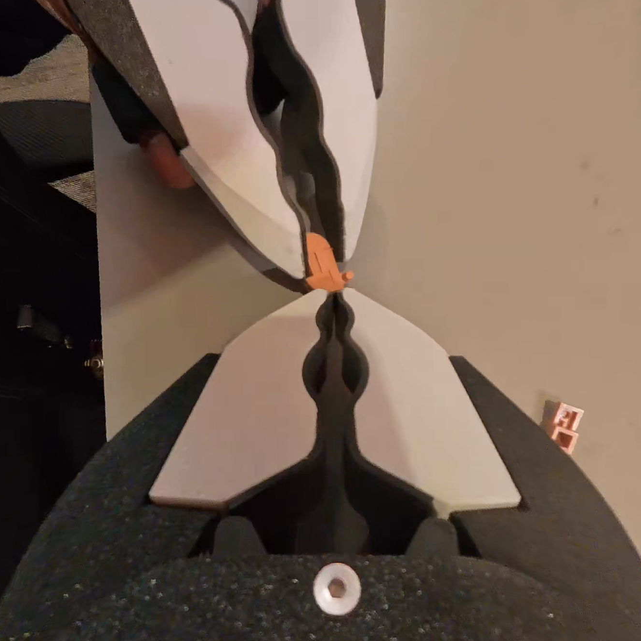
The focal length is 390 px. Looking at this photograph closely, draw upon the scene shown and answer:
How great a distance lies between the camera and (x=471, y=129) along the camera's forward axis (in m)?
0.18

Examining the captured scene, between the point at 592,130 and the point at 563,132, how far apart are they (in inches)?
0.51

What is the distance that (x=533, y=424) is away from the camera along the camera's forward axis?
7.6 centimetres

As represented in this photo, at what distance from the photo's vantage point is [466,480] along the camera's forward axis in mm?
66

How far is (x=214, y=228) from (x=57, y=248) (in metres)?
0.07

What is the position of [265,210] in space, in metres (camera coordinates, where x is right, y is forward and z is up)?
(-0.017, 0.126, 0.035)

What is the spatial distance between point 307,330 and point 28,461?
0.406ft

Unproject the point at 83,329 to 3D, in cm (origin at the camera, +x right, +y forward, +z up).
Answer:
(-11.0, 18.7, -0.4)

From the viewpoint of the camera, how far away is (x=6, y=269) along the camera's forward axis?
156 millimetres

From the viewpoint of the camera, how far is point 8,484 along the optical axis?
0.461 feet

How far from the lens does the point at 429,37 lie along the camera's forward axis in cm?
20.4

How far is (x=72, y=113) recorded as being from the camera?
0.35 meters

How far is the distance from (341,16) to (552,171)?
11.6 cm

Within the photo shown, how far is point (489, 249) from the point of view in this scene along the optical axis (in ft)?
0.54

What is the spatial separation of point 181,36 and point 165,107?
19mm

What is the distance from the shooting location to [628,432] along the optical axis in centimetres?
13.9

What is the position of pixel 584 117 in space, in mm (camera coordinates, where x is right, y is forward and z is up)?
(128, 181, 98)

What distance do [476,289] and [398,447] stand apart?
10.9 centimetres
